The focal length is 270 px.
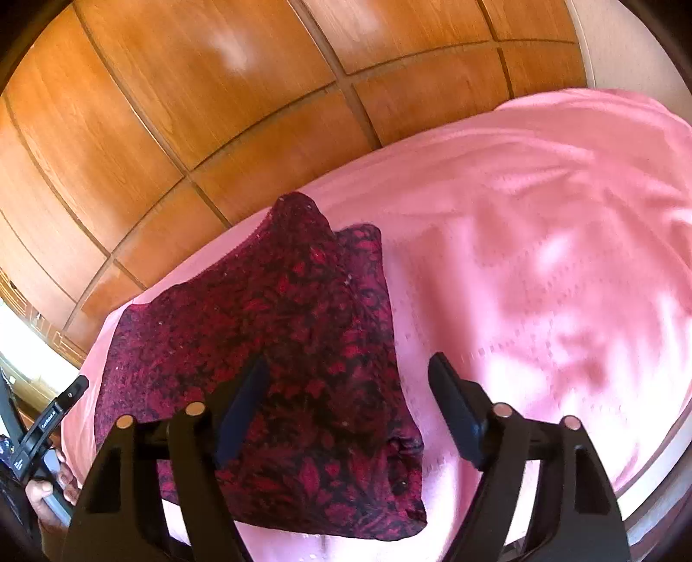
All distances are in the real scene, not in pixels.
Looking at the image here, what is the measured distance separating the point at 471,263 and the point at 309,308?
0.13 m

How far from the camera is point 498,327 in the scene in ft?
0.49

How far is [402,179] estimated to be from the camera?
0.34 m

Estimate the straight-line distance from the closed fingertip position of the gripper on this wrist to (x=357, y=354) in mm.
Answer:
12

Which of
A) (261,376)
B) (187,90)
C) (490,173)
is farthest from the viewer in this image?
(187,90)

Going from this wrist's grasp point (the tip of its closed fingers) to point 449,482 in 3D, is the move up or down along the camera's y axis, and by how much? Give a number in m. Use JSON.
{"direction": "down", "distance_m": 0.068}

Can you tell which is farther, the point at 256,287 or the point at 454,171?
the point at 454,171

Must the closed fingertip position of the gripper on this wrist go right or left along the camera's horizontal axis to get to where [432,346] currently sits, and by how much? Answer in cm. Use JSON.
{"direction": "right", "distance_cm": 5.7}

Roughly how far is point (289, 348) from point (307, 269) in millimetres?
53

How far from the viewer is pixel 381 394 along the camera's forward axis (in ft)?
0.37

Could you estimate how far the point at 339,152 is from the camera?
0.52 metres

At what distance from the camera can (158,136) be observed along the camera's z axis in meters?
0.41

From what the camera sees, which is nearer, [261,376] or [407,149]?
[261,376]

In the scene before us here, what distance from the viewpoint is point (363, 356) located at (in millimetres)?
121

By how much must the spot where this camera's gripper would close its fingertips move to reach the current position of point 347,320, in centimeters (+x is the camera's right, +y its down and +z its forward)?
(0.1, -2.0, 0.5)

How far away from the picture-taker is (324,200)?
0.41 metres

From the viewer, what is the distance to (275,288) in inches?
6.70

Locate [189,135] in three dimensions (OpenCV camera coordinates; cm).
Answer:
(-32.4, -32.4, 43.0)

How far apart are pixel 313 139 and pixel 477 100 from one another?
39.3cm

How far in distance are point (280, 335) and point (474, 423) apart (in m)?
0.11

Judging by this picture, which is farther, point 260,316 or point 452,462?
point 260,316

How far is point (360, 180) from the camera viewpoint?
40.0 cm

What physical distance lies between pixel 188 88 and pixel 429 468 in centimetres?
66.0

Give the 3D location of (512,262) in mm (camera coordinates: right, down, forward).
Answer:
(129, -20, 173)

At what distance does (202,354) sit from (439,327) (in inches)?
6.47

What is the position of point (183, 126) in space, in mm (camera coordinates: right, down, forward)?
(-335, -340, 415)

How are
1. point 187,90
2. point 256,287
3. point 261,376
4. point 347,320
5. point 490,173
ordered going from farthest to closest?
point 187,90
point 490,173
point 256,287
point 347,320
point 261,376
